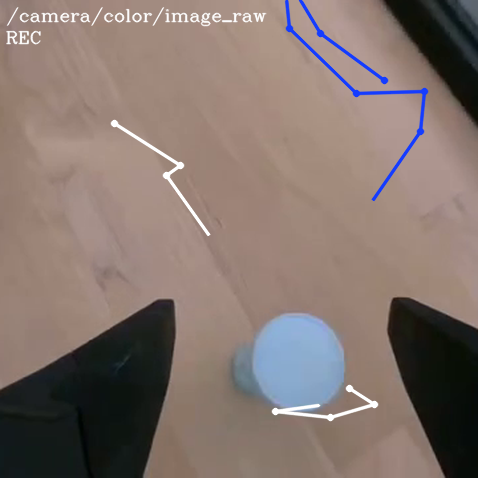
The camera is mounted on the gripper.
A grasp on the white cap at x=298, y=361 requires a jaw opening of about 2.4 cm.
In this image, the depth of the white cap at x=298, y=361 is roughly 10.6 cm.
